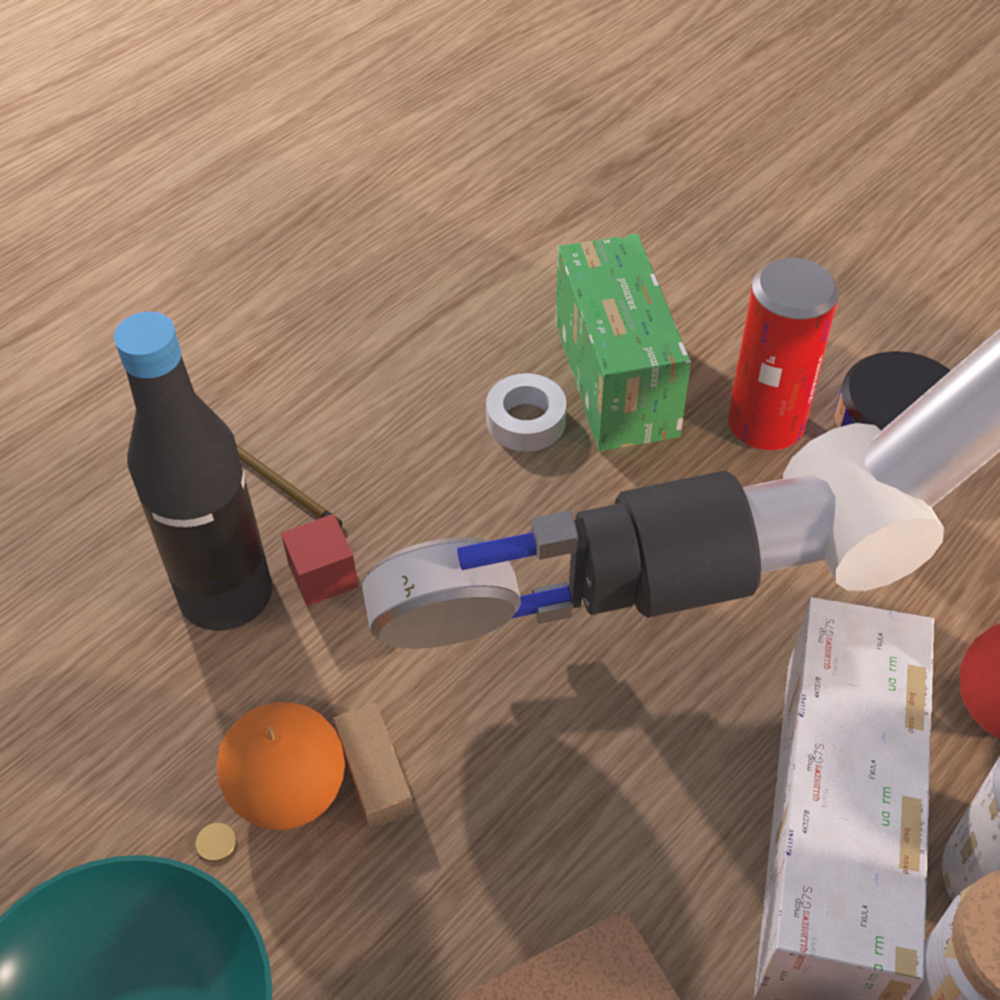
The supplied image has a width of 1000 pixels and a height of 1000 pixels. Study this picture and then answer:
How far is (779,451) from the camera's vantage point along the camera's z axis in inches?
36.14

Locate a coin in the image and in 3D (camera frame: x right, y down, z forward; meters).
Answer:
(215, 842), at (-0.158, 0.191, 0.749)

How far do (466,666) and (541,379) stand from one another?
22.5cm

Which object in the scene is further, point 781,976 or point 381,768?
point 381,768

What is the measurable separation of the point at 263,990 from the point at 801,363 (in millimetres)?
484

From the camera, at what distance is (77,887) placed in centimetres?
70.5

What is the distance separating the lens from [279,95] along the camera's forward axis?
1.169 m

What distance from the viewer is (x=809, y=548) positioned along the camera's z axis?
2.448 ft

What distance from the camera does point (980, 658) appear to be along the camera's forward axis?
0.757 metres

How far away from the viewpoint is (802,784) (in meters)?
0.685

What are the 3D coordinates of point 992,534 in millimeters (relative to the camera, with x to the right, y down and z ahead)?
(320, 22, 873)

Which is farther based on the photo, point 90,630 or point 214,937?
point 90,630

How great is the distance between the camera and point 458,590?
0.711 meters

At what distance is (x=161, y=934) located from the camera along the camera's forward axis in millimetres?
711

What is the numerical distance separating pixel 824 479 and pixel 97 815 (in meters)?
0.451

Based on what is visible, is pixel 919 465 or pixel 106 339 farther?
pixel 106 339

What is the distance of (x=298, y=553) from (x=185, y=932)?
232 mm

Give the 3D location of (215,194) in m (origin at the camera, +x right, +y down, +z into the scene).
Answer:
(-0.230, -0.247, 1.090)

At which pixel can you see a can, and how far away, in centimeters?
(437,596), 71.0 centimeters
